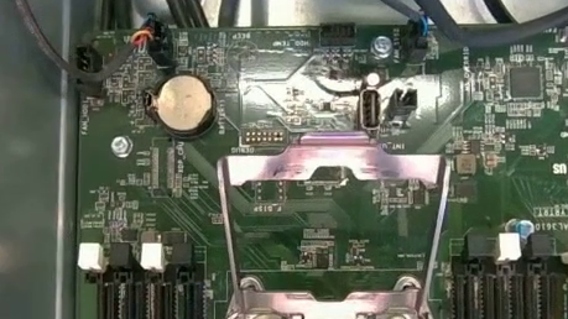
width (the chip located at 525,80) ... 0.5 in.
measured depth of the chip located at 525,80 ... 6.9 in.
